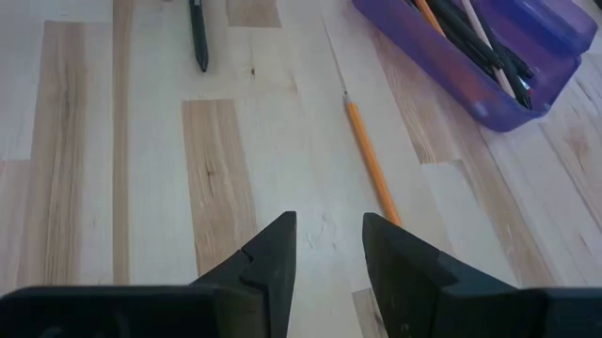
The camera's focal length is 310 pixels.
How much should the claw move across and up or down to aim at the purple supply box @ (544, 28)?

243 mm right and 84 mm up

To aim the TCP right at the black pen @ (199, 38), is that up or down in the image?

Up

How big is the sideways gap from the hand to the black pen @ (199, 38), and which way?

92 mm left

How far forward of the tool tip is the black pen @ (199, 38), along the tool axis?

166 mm

